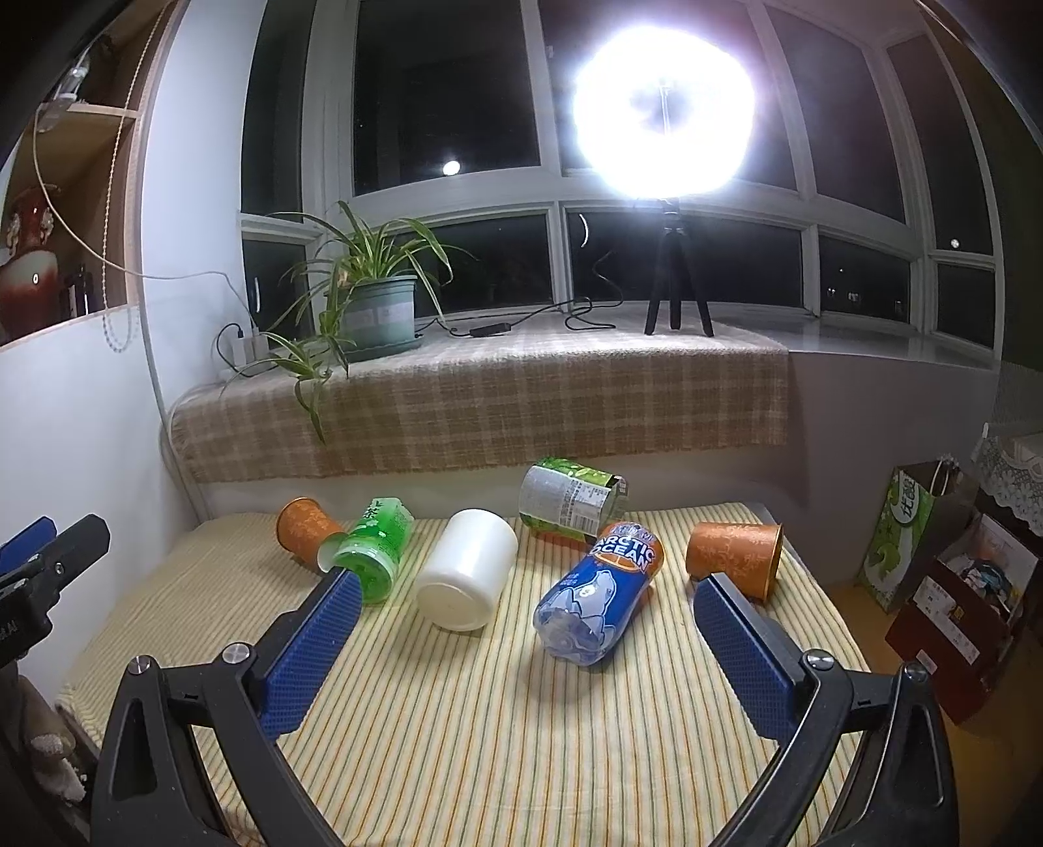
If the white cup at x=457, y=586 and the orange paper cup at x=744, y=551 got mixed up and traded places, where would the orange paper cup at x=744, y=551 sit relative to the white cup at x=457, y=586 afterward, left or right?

left

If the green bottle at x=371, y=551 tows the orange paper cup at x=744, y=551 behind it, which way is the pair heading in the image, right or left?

left

